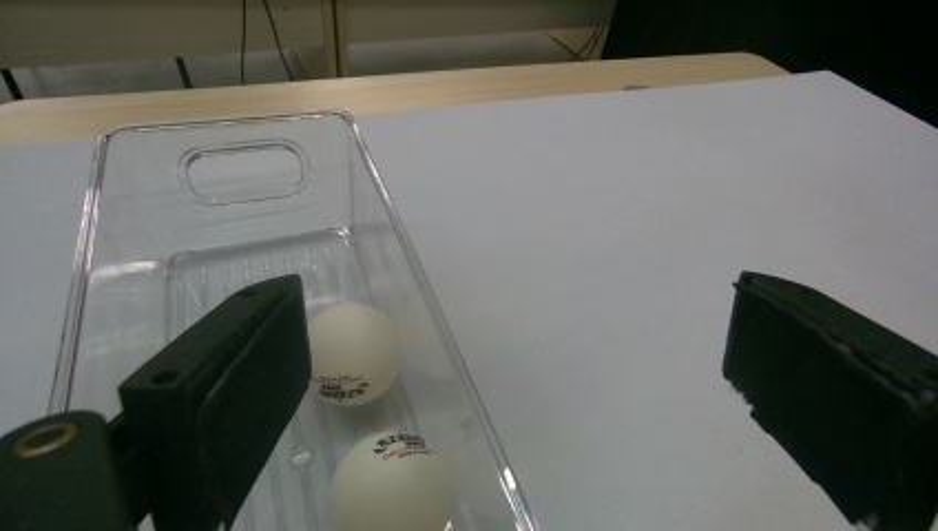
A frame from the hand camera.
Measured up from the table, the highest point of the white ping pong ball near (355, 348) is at 5 centimeters.
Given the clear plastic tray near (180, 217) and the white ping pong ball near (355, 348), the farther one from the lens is the clear plastic tray.
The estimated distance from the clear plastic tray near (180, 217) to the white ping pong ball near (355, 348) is 13 centimeters.
